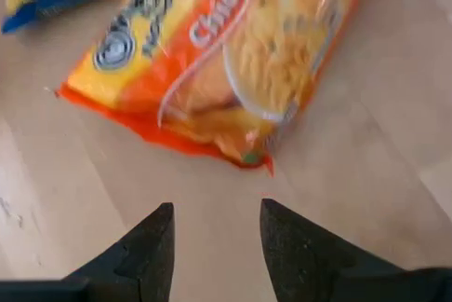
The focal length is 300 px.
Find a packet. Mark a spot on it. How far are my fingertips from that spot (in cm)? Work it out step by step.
Where the fingertips would meet: pixel (217, 218), depth ≈ 10.9 cm
Packet: pixel (200, 69), depth ≈ 12.7 cm
Forward = object depth - fingertip depth = 12.7 - 10.9 = 1.8 cm
Right of the fingertips ≈ -0.5 cm
Down from the fingertips ≈ -6.0 cm
Total distance = sqrt(forward^2 + right^2 + down^2) = sqrt(1.8^2 + (-0.5)^2 + (-6.0)^2) = 6.3 cm
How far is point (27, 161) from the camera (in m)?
0.21
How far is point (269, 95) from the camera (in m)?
0.12
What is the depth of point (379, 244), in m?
0.14
